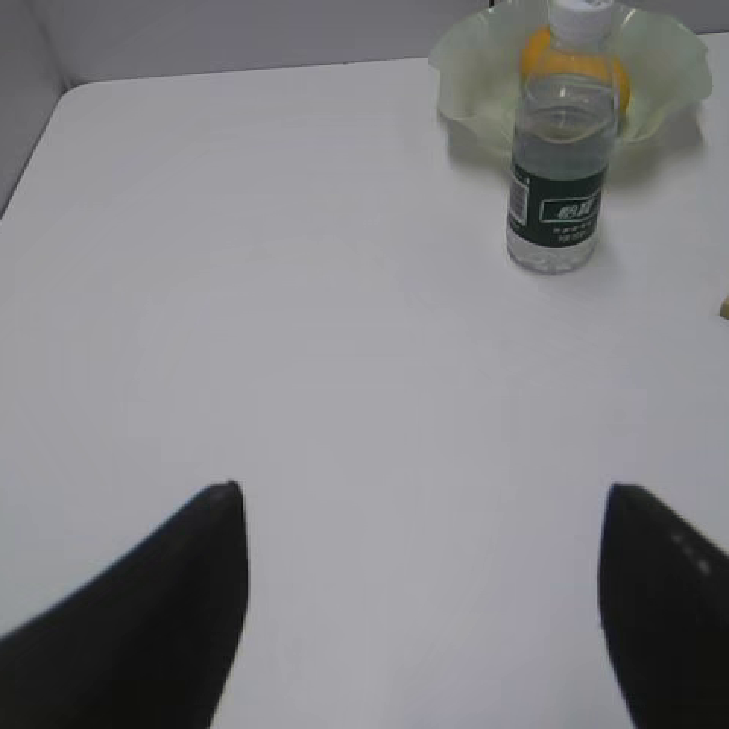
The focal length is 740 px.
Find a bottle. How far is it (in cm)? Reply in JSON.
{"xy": [567, 114], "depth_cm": 41.5}
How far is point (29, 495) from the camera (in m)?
0.403
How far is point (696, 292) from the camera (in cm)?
47.6
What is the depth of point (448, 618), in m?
0.346
